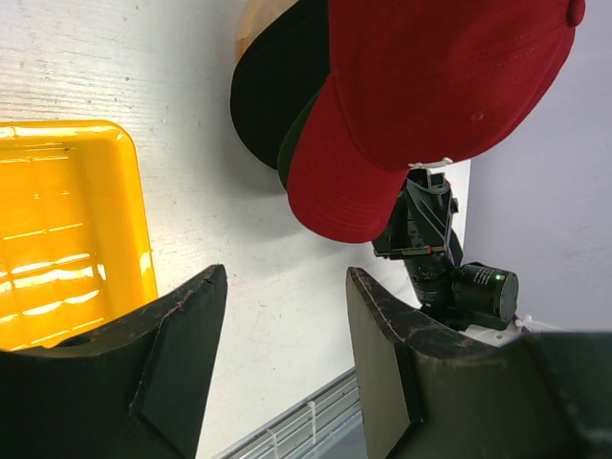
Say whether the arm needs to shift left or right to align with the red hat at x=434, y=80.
I'd say right.
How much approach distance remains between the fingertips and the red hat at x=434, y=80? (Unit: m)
0.124 m ahead.
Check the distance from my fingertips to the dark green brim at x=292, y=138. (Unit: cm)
The gap is 15.8 cm.
